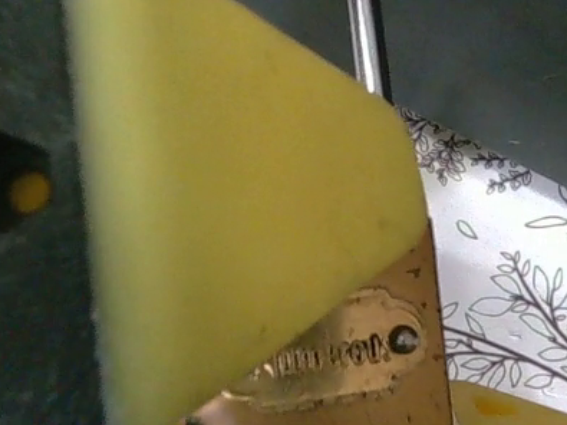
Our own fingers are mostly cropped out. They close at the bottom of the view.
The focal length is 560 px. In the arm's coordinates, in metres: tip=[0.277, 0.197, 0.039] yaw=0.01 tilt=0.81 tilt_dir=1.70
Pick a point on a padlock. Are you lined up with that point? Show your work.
Padlock: pixel (342, 358)
Spot straight below the gripper: (374, 411)
Gap right in the image ≈ 0.002 m
Gap up in the image ≈ 0.005 m
Image right, in the arm's axes = (cos(yaw), sin(yaw)) = (cos(0.01), sin(0.01)) = (1.000, 0.010)
Image up, in the arm's axes = (-sin(yaw), cos(yaw)) = (-0.010, 1.000)
Move = gap right · image right + gap up · image up = 0.002 · (1.000, 0.010) + 0.005 · (-0.010, 1.000) = (0.002, 0.005) m
New position = tip + move = (0.277, 0.197) + (0.002, 0.005) = (0.279, 0.202) m
Distance to move = √(0.002² + 0.005²) = 0.005 m
Lined up (within 0.02 m)? 0.005 < 0.02, so yes
